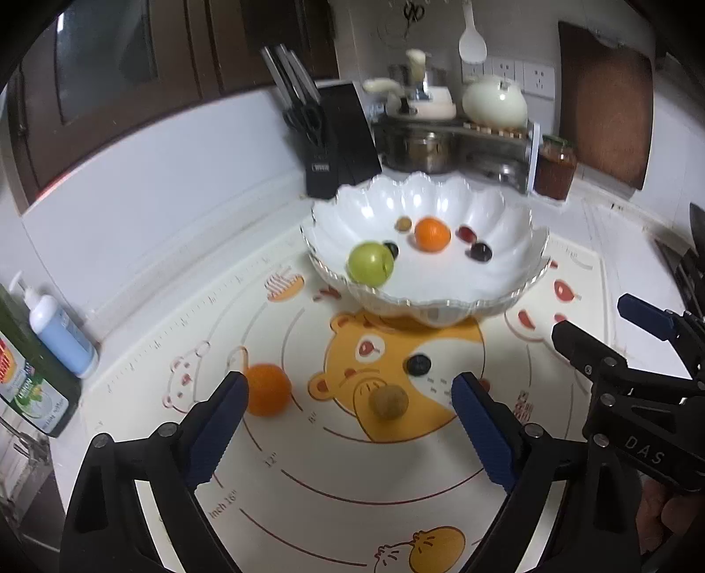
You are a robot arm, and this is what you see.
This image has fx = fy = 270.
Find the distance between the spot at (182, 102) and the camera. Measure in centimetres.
around 31.9 cm

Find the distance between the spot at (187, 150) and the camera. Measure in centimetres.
around 33.1 cm

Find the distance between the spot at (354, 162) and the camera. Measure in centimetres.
around 48.7 cm

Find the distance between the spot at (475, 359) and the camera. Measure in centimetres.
around 22.6 cm

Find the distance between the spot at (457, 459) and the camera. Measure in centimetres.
around 16.5 cm

